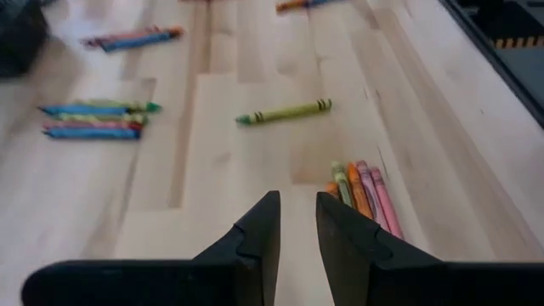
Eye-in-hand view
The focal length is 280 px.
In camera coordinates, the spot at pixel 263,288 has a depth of 5 centimetres.
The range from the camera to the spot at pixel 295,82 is 29 centimetres.
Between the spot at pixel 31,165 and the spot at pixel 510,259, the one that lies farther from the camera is the spot at pixel 31,165.
